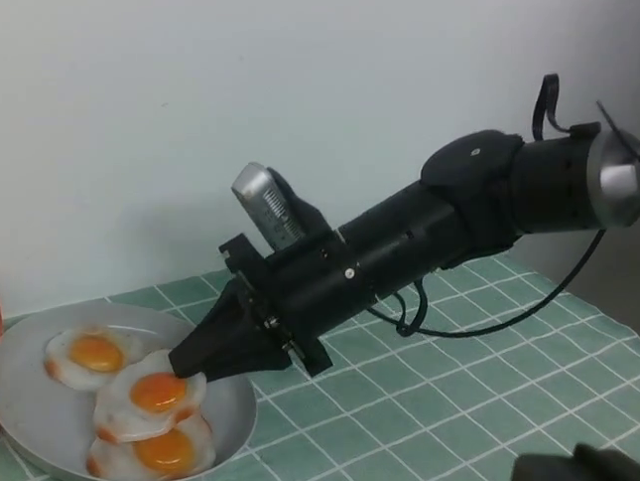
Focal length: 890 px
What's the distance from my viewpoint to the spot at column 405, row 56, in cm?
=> About 82.1 cm
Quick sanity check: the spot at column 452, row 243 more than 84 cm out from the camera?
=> No
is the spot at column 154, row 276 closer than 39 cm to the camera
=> No
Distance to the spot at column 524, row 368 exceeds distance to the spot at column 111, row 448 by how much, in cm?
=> About 25.1 cm
